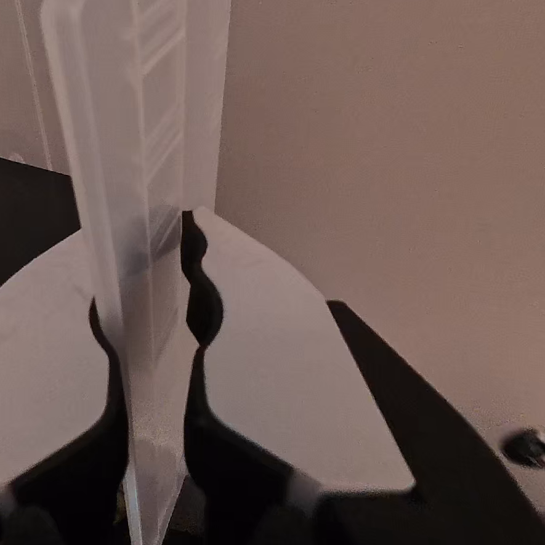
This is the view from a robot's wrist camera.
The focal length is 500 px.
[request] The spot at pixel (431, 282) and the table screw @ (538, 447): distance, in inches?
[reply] 5.3 inches.
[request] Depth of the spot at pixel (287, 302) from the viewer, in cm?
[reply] 10.0 centimeters.
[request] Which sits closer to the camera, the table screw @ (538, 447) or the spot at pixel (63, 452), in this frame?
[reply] The spot at pixel (63, 452).
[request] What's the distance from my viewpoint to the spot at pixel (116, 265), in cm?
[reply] 9.0 centimeters.
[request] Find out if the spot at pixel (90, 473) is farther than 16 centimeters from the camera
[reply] No.
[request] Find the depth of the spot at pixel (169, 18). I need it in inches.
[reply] 3.6 inches.
